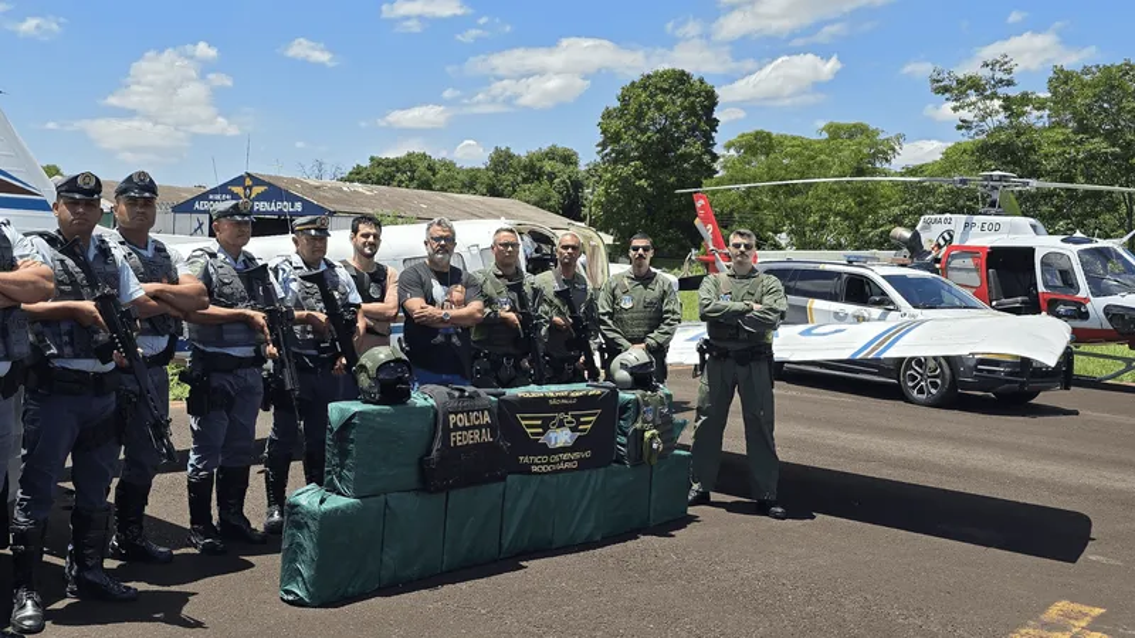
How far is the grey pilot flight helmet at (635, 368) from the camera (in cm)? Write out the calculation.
Edge pixels: (609, 368), (655, 368)
Actual size ≈ 31.9 cm
Apparent size = 655 - 609 = 46 px
Focal length ≈ 950 px
Depth = focal length · actual size / apparent size = 950 · 31.9 / 46 = 658.8 cm
